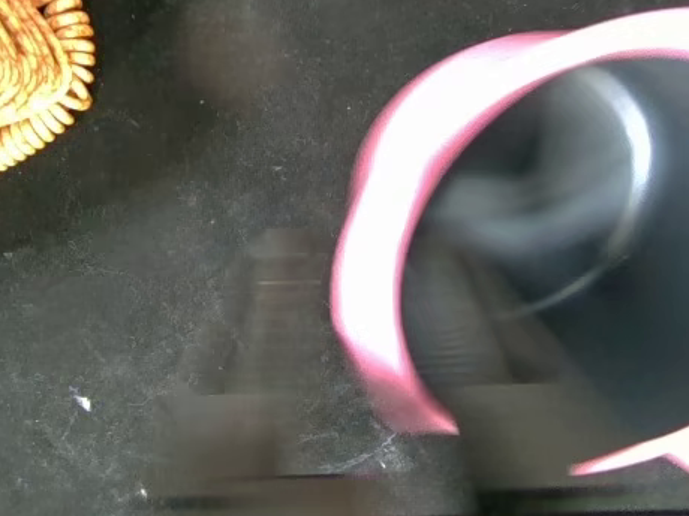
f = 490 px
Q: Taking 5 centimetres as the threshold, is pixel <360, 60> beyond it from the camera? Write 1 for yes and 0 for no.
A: 1
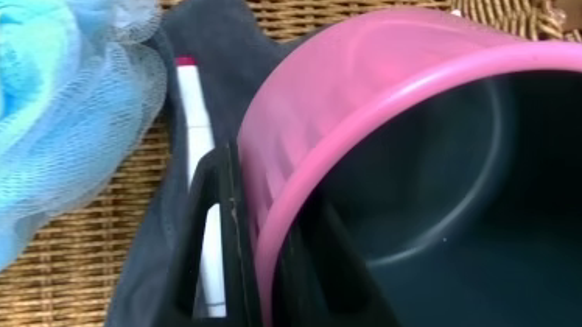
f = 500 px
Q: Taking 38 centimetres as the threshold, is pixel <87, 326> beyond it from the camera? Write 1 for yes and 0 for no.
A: 0
